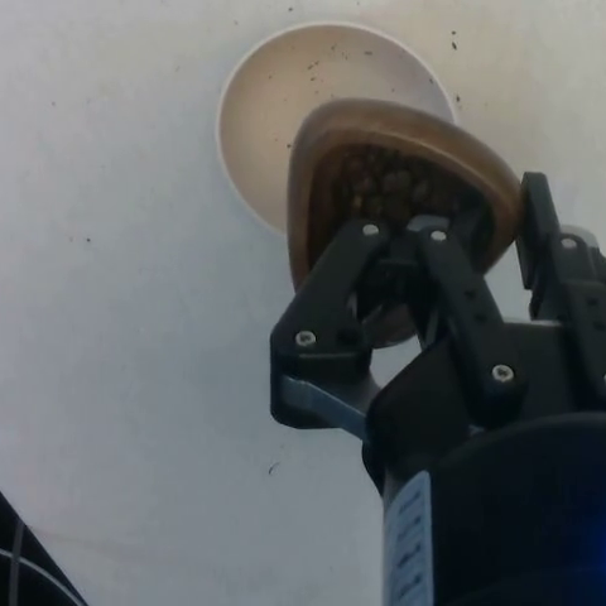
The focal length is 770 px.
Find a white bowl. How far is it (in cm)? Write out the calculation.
Location: (312, 63)
Opposite edges: (224, 168), (408, 48)
Apparent size = √((408 − 224)² + (168 − 48)²) = 220 px
Actual size ≈ 10.9 cm
Distance from the camera = focal length × actual size / apparent size = 770 × 10.9 / 220 = 38.1 cm
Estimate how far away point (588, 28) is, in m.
0.383
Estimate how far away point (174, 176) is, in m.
0.450
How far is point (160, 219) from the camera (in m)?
0.468
